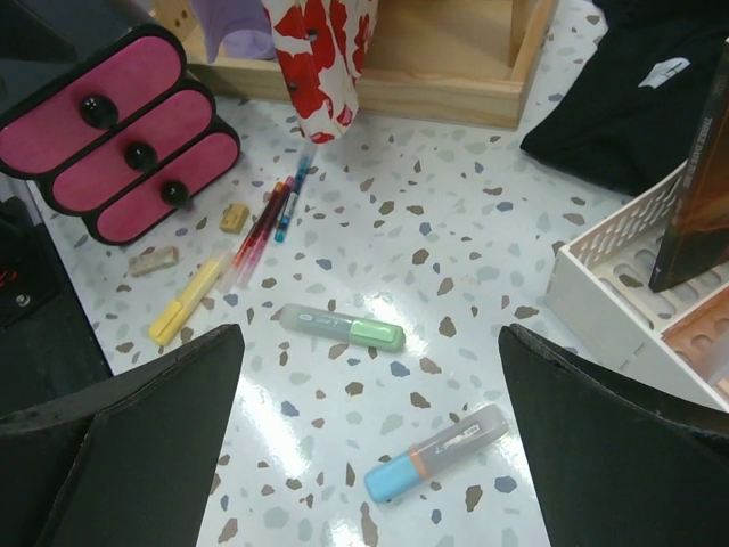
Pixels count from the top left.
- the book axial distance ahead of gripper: 0.15m
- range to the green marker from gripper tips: 0.25m
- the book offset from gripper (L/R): right by 0.24m
